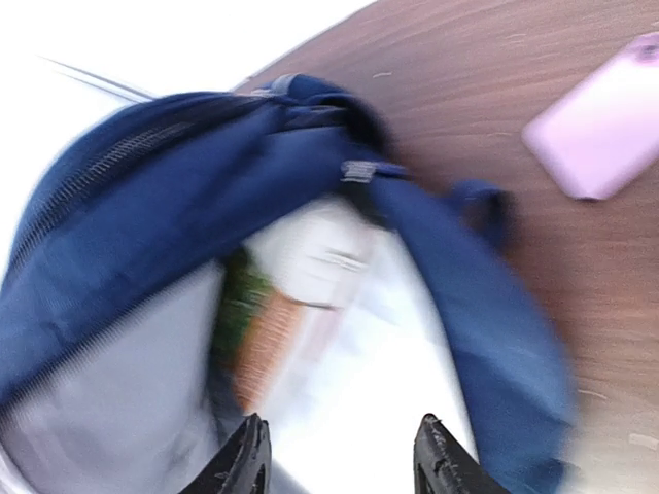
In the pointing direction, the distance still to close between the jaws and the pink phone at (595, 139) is 13.4 cm.
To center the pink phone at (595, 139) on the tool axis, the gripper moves 17.4 cm right and 7.9 cm up.
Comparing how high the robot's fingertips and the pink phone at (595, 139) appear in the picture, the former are lower.
